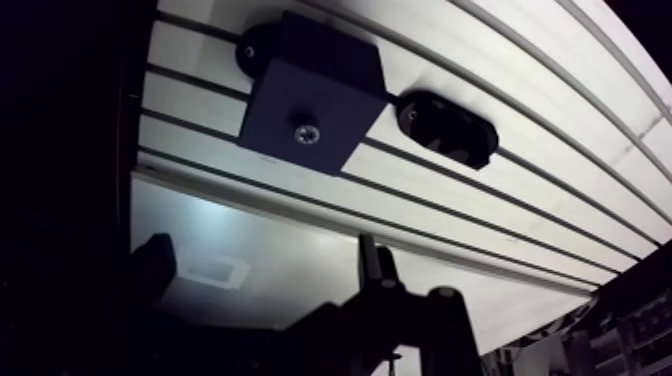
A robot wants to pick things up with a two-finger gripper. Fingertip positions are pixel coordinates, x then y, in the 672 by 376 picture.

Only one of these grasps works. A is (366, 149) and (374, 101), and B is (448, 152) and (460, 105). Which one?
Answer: B

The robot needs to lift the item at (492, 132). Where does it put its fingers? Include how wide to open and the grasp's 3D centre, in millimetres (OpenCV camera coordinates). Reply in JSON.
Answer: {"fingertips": [[426, 152], [485, 101]], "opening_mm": 73, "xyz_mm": [105, -60, 314]}

